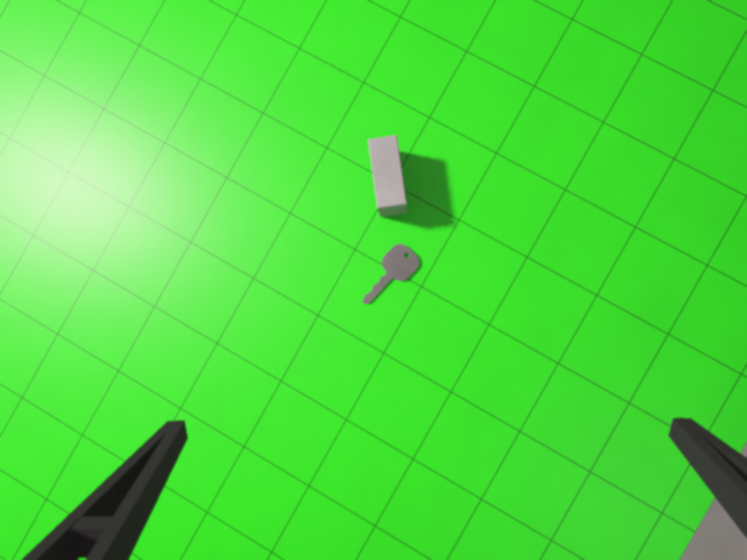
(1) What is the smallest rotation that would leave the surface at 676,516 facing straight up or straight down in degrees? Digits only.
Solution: 0
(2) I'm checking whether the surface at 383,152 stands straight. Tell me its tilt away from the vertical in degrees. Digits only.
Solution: 90
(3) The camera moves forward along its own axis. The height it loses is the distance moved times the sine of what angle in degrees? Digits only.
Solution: 86
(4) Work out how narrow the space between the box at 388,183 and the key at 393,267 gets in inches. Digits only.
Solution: 1
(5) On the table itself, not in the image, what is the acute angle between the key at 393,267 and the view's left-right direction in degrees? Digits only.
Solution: 47
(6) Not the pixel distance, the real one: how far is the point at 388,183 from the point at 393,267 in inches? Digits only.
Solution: 3
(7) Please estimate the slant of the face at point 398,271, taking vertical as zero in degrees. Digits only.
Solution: 90
